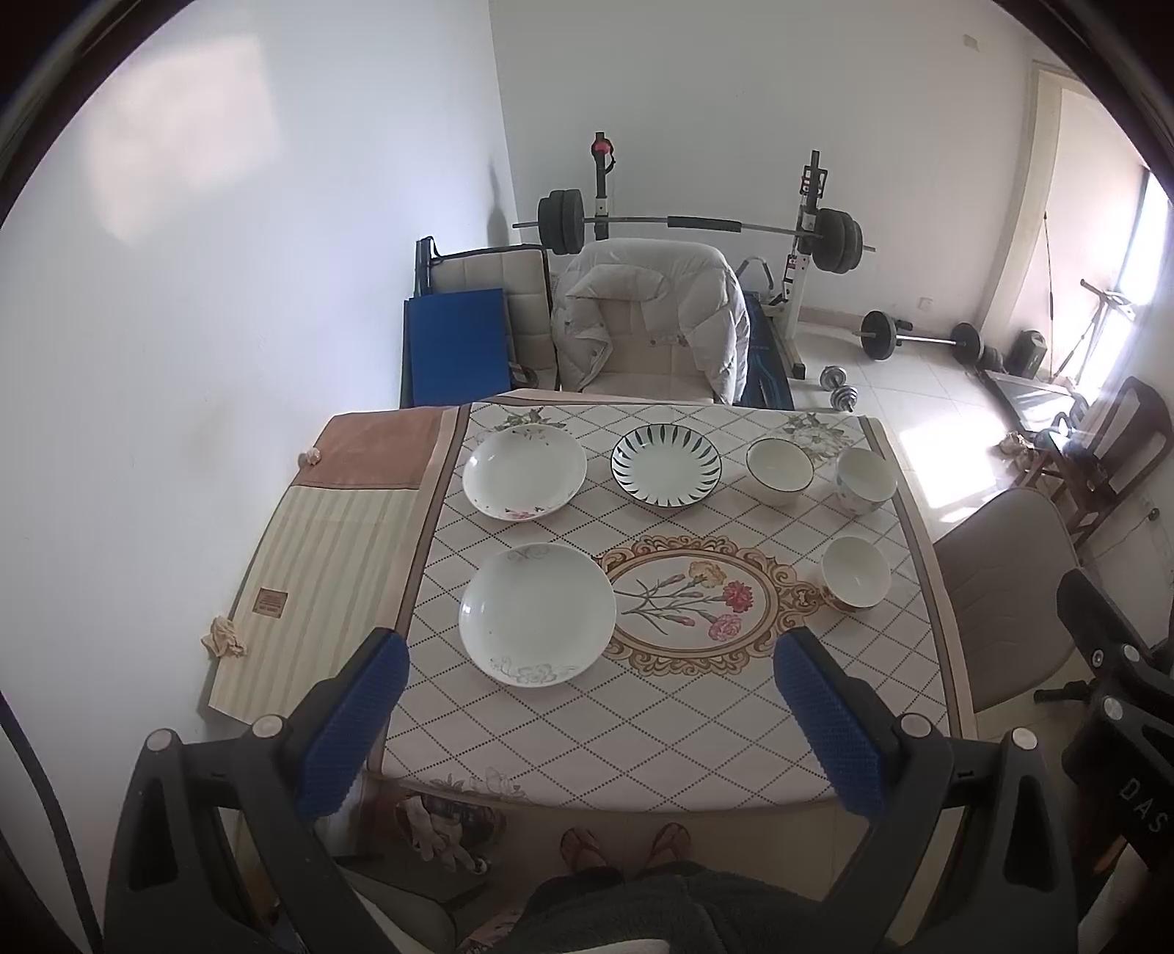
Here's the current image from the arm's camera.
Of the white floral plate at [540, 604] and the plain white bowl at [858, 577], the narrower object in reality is the plain white bowl.
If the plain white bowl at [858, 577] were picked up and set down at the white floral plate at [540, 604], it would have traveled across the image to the left.
